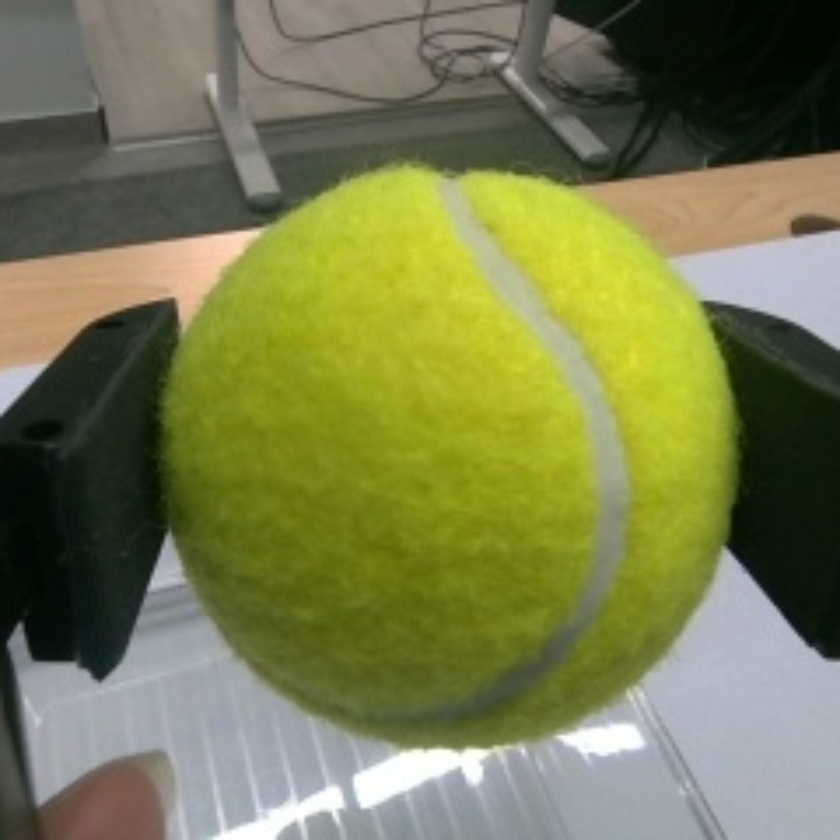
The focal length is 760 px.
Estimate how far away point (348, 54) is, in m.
2.11
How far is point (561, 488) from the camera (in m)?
0.07
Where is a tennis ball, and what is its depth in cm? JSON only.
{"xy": [449, 411], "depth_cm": 7.4}
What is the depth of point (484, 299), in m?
0.08
